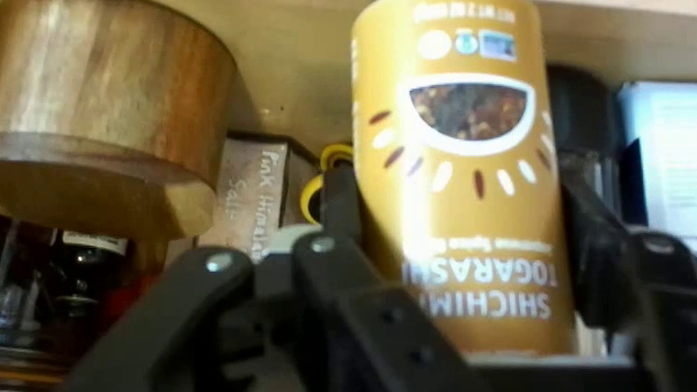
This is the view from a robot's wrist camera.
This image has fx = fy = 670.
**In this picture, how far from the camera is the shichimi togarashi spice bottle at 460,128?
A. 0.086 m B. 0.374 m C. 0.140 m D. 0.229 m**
C

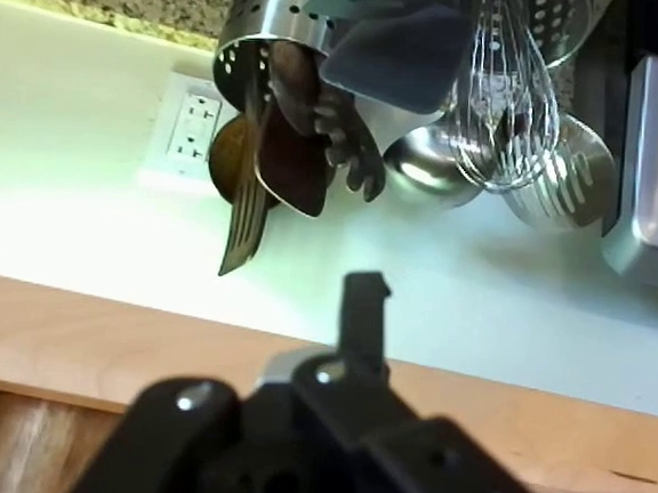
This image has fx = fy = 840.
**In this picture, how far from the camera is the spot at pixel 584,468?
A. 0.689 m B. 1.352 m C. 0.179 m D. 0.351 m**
D

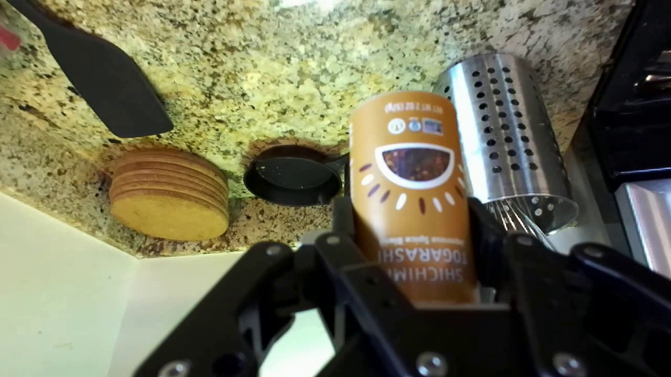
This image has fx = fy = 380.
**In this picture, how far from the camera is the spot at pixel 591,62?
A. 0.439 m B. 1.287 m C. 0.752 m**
A

